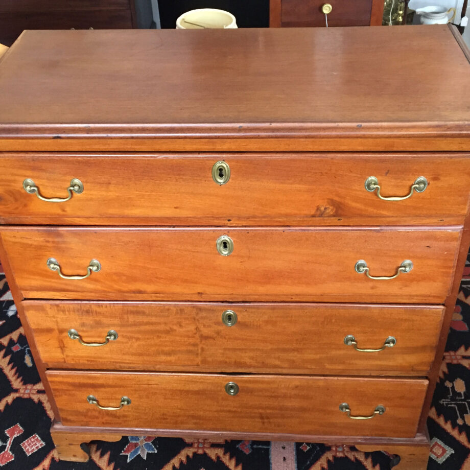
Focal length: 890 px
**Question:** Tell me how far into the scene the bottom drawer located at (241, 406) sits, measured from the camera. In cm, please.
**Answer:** 201.0

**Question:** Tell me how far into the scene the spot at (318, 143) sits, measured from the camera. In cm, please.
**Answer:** 163.7

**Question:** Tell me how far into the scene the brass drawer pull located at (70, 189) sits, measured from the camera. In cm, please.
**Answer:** 170.1

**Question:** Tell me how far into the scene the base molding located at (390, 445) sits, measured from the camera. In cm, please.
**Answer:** 203.3

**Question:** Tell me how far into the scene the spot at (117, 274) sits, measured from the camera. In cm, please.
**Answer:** 181.6

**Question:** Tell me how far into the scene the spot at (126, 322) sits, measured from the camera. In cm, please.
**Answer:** 188.5

